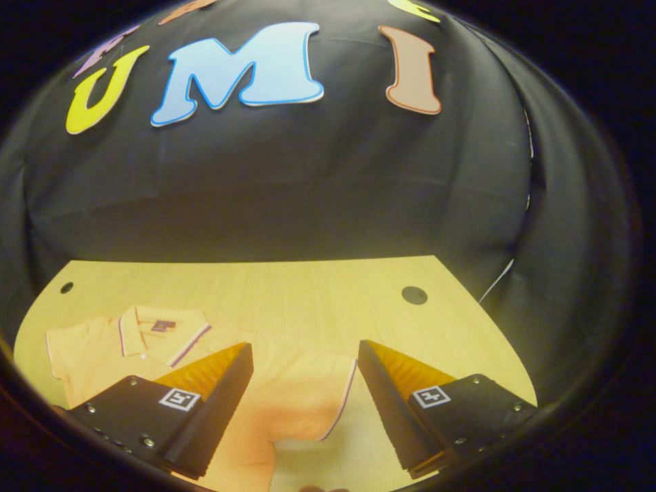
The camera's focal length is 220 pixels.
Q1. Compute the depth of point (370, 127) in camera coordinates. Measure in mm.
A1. 384 millimetres.

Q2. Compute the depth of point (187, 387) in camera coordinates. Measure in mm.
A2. 69 millimetres.

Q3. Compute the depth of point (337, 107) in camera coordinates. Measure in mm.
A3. 354 millimetres.

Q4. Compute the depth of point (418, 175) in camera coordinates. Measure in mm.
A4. 446 millimetres.

